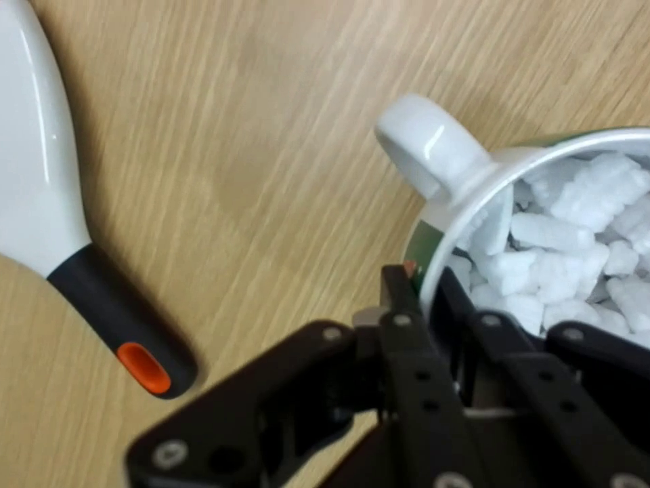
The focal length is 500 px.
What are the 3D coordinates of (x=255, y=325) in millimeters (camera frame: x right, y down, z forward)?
(-41, 48, 293)

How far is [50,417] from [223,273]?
0.19 m

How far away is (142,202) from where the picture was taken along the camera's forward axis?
0.958 ft

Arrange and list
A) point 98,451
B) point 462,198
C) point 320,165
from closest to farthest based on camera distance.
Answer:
1. point 462,198
2. point 320,165
3. point 98,451

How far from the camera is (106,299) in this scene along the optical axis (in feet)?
0.91

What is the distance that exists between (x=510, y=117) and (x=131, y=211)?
215mm

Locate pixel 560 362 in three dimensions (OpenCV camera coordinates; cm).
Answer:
(4.8, 2.4, 10.2)

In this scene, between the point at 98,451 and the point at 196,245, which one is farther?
the point at 98,451

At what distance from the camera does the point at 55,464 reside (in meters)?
0.37

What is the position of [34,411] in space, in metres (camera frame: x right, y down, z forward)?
(-0.212, 0.123, 0.364)

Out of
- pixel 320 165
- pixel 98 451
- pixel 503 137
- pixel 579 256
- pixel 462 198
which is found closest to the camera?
pixel 462 198

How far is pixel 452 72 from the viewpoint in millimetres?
228

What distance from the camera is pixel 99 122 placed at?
0.29 m

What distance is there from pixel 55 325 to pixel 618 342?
1.105 ft

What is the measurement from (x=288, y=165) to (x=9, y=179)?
0.15 m

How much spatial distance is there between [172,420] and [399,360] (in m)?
0.05

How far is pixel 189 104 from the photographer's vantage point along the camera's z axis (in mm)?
268

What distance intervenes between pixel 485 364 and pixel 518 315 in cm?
7.2

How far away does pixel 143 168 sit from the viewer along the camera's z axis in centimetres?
28.6

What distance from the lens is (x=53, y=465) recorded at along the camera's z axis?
1.225ft

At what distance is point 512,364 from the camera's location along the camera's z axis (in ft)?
0.33

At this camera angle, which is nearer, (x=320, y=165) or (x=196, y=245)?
(x=320, y=165)
